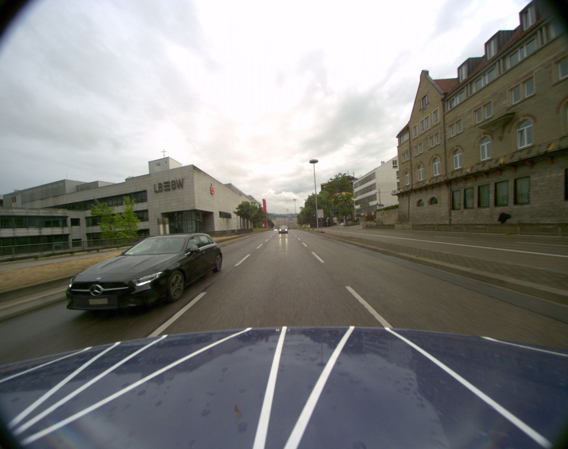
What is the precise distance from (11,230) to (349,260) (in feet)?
183

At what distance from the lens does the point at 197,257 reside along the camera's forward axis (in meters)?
5.03

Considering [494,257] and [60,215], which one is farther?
[60,215]

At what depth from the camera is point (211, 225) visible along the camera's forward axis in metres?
42.5

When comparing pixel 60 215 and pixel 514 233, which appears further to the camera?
pixel 60 215

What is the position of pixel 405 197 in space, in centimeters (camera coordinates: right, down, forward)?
(2053, -502, 3396)

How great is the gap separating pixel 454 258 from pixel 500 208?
61.2 feet

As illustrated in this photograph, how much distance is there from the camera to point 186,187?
34112 millimetres

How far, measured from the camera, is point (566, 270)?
5.79 metres

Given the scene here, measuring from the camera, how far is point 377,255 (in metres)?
9.78

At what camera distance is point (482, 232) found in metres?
16.9

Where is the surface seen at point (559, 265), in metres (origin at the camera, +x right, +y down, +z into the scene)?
(8.64, 1.22, 6.29)

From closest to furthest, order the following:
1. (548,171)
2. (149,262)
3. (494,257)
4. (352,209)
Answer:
(149,262) → (494,257) → (548,171) → (352,209)

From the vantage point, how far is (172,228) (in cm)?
3988

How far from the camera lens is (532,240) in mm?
12634

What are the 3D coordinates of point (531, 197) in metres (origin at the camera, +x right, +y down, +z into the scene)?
(20.41, -2.39, 16.53)

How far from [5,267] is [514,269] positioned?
2255 cm

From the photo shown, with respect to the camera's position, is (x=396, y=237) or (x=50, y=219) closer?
(x=396, y=237)

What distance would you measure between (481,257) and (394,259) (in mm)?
3285

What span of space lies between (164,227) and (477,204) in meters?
41.5

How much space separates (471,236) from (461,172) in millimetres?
10638

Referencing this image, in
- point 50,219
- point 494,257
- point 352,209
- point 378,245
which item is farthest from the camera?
point 352,209

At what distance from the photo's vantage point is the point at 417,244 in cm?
1281
